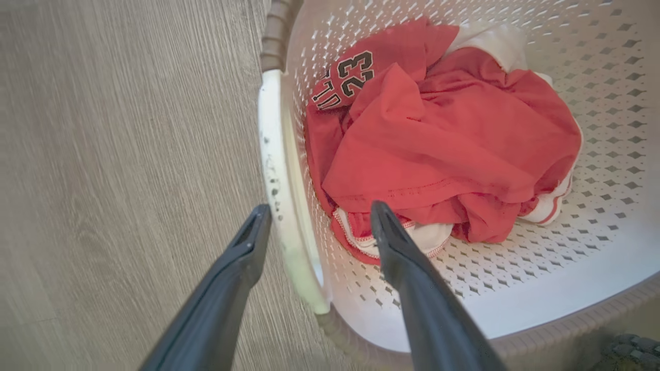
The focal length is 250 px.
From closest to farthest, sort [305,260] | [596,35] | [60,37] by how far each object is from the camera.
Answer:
[305,260] → [596,35] → [60,37]

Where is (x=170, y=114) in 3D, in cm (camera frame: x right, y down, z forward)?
(-15.9, -6.4, 25.2)

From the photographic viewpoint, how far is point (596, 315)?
14.7 cm

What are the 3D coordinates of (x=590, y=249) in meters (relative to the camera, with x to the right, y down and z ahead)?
(0.213, 0.059, 0.195)

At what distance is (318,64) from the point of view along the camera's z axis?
0.635ft

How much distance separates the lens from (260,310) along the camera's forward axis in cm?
29.2

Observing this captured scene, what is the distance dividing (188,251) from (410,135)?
0.837 feet

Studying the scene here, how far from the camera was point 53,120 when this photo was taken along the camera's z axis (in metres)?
0.241

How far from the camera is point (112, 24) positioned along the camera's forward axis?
239mm

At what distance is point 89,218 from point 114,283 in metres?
0.076

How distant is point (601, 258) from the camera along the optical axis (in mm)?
184

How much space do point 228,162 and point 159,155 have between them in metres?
0.069

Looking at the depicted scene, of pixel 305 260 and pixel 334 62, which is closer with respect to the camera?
pixel 305 260

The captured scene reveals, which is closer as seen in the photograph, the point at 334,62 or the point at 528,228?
the point at 334,62

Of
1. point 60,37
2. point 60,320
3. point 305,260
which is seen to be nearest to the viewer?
point 305,260

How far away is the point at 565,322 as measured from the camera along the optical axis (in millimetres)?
148

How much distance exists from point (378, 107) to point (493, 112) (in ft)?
0.351

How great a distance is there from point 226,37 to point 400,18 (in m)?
0.171

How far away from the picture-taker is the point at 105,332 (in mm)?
276

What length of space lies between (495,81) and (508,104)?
24 mm

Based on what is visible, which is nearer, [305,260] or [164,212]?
[305,260]

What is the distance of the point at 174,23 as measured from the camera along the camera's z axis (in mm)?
246

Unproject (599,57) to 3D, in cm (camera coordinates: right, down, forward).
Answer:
(23.1, -10.1, 20.1)
